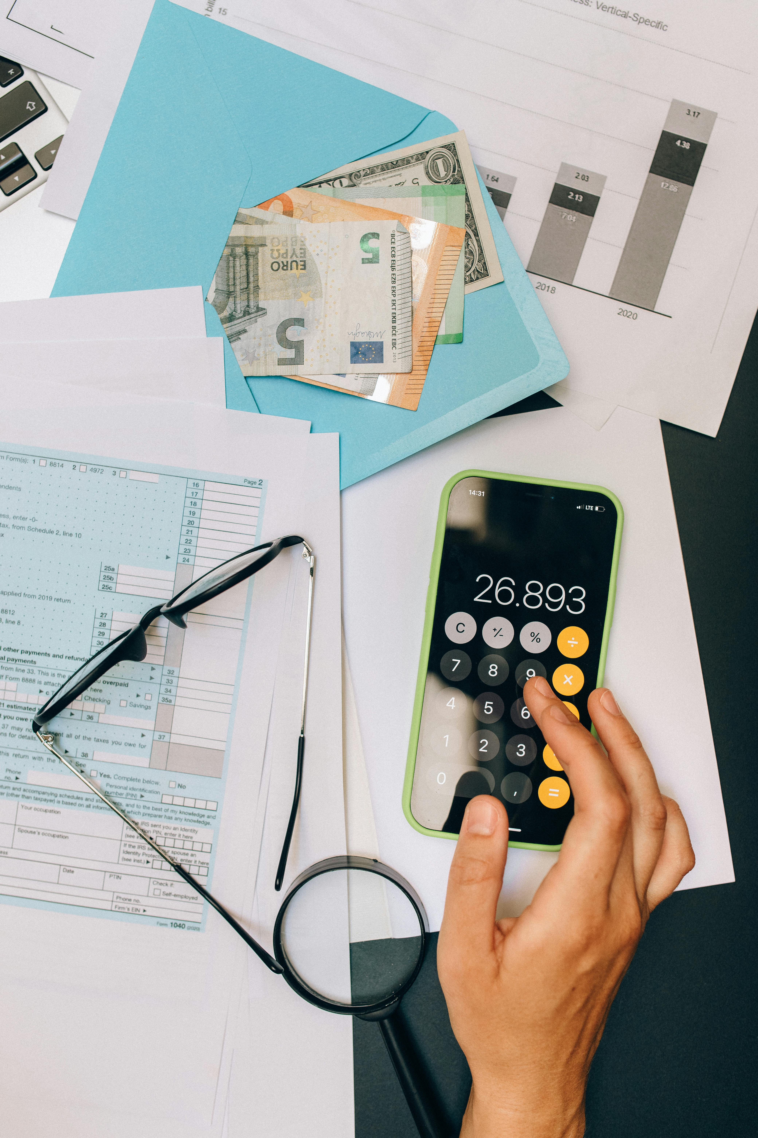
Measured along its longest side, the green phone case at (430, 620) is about 151 millimetres.
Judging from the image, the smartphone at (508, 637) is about 149 millimetres long.
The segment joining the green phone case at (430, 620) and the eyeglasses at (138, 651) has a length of 115 millimetres.
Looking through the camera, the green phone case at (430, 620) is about 332 millimetres away.
